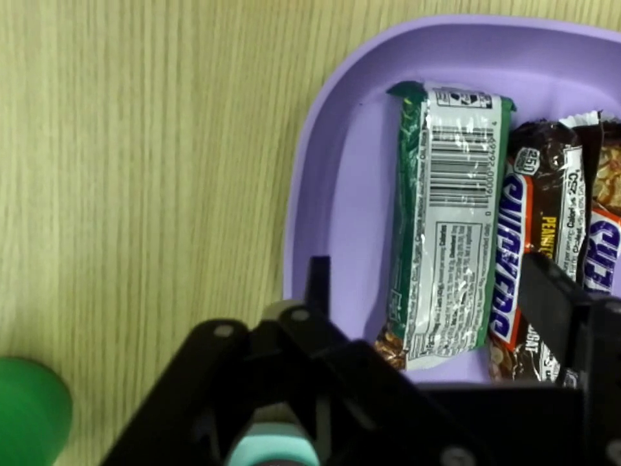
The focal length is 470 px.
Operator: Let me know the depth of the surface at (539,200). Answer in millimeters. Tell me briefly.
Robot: Estimated at 188mm.
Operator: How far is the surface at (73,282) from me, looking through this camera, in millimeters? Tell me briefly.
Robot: Around 218mm.
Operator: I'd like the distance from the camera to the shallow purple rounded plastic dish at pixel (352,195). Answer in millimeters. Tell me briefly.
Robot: 211mm from the camera.
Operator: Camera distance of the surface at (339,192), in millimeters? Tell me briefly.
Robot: About 210mm.
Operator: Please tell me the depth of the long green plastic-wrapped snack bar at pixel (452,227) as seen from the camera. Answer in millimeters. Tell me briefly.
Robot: 192mm or so.
